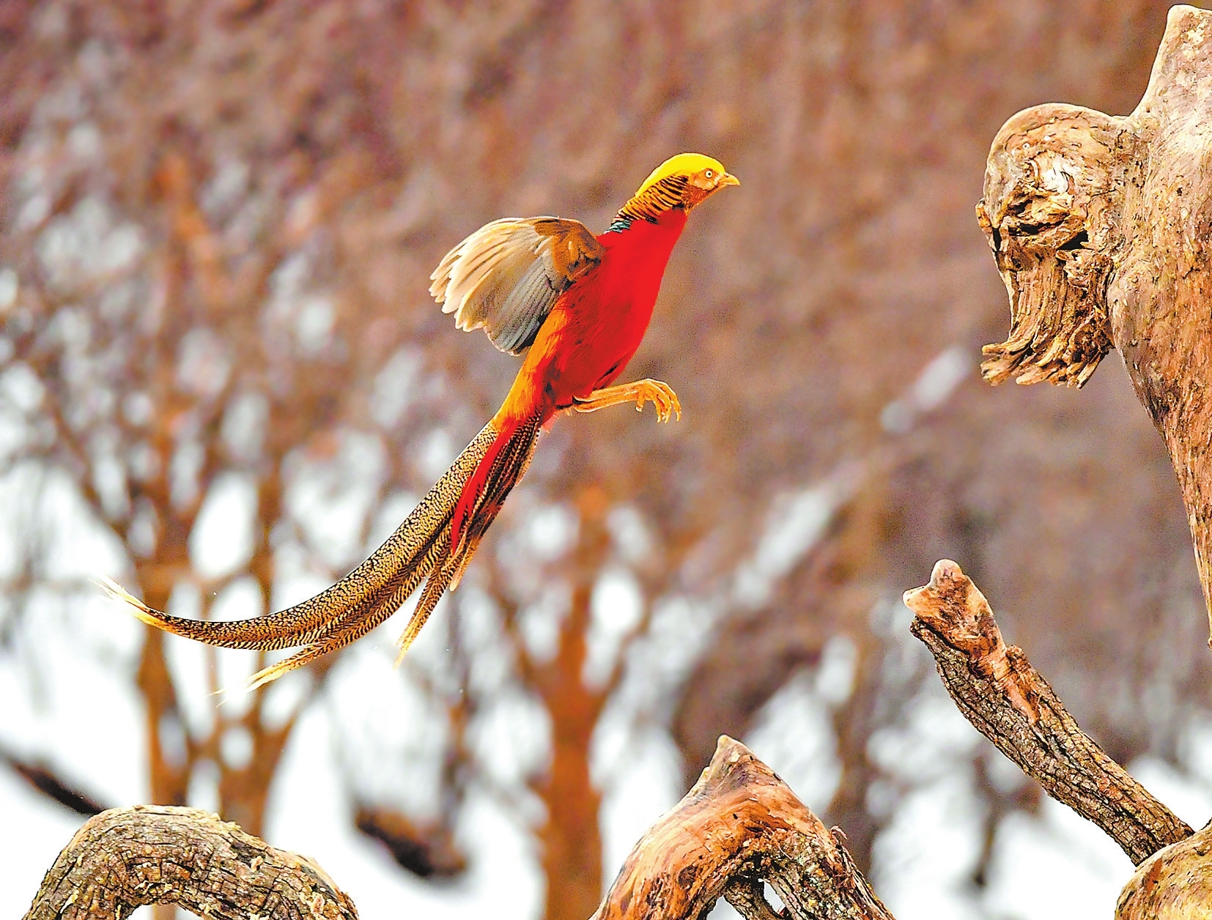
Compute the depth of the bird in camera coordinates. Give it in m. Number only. 2.51
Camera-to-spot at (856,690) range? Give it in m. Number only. 3.45
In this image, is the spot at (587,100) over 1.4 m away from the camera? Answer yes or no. Yes
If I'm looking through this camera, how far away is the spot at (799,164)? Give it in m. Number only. 3.46
